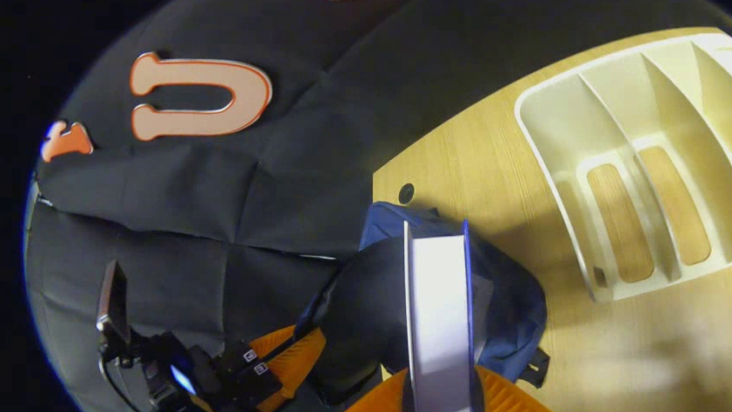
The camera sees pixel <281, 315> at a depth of 96 cm.
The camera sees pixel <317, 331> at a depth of 27 cm.
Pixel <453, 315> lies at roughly 12 cm from the camera.
